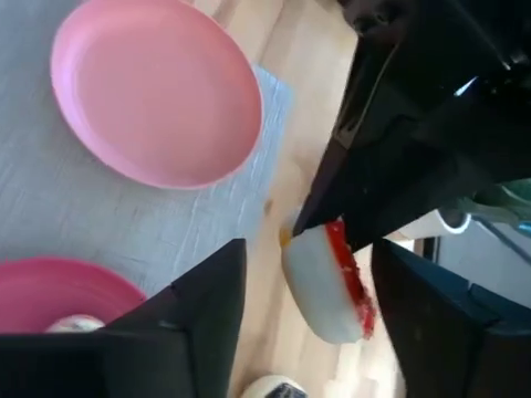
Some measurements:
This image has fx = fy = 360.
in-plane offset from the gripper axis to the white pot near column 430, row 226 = Right: 19.1cm and down: 15.1cm
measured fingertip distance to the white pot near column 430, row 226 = 42.9cm
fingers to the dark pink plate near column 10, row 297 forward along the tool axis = 11.8cm
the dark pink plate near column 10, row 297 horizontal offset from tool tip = Left: 20.7cm
